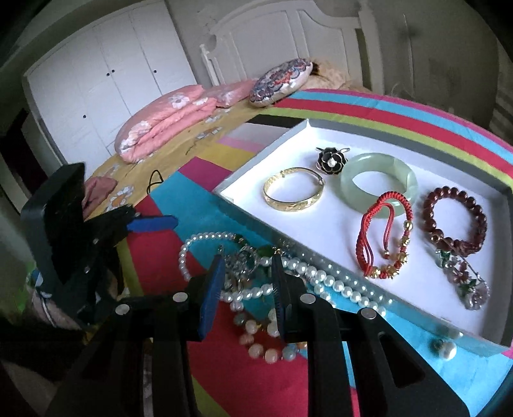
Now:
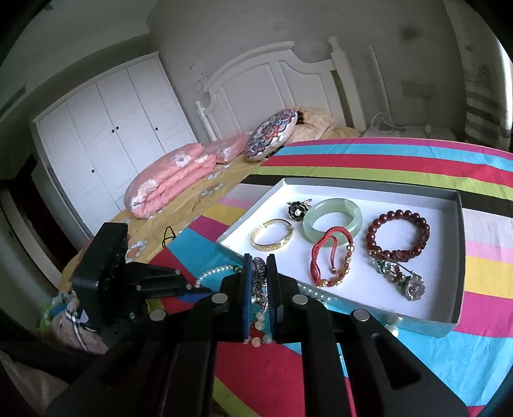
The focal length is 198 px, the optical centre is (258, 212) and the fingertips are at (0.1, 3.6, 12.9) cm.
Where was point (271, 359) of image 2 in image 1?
[291, 380]
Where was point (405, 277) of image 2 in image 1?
[471, 279]
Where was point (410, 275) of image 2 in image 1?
[475, 278]
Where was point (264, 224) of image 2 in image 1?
[282, 172]
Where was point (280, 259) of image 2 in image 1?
[308, 228]
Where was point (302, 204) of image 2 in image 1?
[338, 153]
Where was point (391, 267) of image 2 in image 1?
[456, 262]
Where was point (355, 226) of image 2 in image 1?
[412, 197]
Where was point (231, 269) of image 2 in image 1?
[231, 240]
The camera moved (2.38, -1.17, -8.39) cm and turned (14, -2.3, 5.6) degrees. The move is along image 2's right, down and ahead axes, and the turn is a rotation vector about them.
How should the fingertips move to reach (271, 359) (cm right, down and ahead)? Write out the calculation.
In image 1: (291, 380)
Lens distortion: too large to triangulate
Depth by eye ~ 14.3 cm
Right of the camera ~ 1.2 cm
Down from the camera ~ 13.4 cm
Offset = (right, down, depth) - fingertips = (1.2, 13.4, 14.3) - (0.1, 3.6, 12.9) = (1.1, 9.8, 1.4) cm
Between the fingers? no
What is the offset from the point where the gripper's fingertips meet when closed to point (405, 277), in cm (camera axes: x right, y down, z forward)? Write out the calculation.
In image 1: (471, 279)
Lens distortion: too large to triangulate
Depth by eye ~ 13.4 cm
Right of the camera ~ 13.2 cm
Down from the camera ~ 5.9 cm
Offset = (right, down, depth) - fingertips = (13.2, 5.9, 13.4) - (0.1, 3.6, 12.9) = (13.1, 2.3, 0.5) cm
Between the fingers? no
